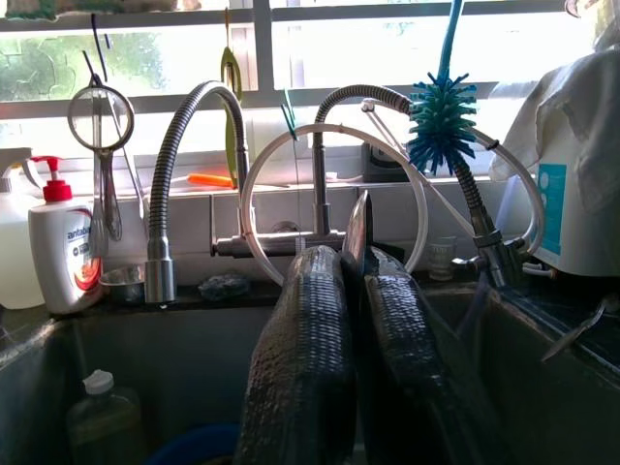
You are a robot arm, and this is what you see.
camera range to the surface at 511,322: 42.7 cm
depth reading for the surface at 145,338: 48.4 cm
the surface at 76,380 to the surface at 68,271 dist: 13.3 cm
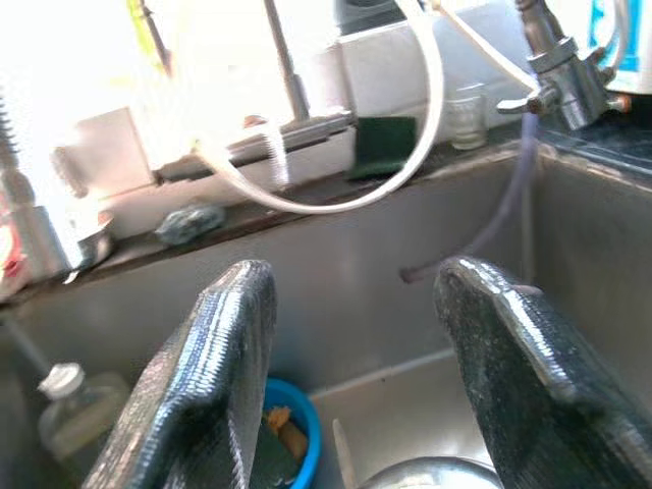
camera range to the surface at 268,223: 38.0 cm
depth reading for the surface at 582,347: 6.1 cm
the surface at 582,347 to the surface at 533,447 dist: 1.7 cm
